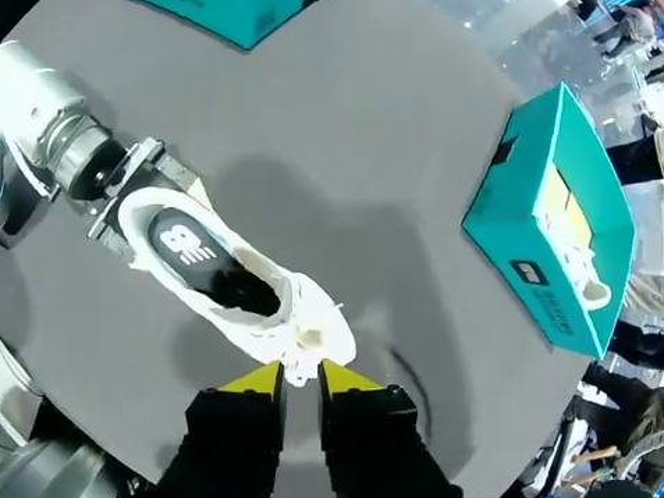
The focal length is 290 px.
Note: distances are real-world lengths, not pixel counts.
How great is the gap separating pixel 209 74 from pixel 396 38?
1.007ft

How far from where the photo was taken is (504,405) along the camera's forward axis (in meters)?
0.437

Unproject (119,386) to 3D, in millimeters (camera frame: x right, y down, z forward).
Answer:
(-282, 186, 289)

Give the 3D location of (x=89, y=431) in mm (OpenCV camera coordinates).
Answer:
(-359, 281, 267)

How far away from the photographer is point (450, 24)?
430 millimetres

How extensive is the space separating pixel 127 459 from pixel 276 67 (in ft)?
2.052

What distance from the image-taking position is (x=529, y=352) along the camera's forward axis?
44.9 centimetres

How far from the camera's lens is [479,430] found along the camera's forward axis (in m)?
0.423

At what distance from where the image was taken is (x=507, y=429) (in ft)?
1.452

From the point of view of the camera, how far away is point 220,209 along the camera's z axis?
1.091 ft

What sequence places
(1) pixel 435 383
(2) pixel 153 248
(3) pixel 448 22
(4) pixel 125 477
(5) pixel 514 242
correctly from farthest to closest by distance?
1. (4) pixel 125 477
2. (3) pixel 448 22
3. (1) pixel 435 383
4. (5) pixel 514 242
5. (2) pixel 153 248

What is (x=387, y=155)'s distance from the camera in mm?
384

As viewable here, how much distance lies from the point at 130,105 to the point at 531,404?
893 millimetres

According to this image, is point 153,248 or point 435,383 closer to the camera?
point 153,248

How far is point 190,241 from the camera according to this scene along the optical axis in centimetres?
28.5

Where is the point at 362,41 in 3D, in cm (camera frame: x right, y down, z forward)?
(5.7, -32.8, 38.3)

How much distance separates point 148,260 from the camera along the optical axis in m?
0.239

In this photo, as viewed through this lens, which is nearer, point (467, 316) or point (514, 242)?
point (514, 242)

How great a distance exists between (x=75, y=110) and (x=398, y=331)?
47.7 cm

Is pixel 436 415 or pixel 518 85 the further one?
pixel 518 85

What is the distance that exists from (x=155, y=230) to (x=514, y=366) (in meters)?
0.601

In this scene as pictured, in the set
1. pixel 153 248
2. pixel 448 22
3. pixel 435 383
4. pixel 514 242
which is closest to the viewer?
pixel 153 248

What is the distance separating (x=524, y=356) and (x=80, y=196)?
69.2 centimetres
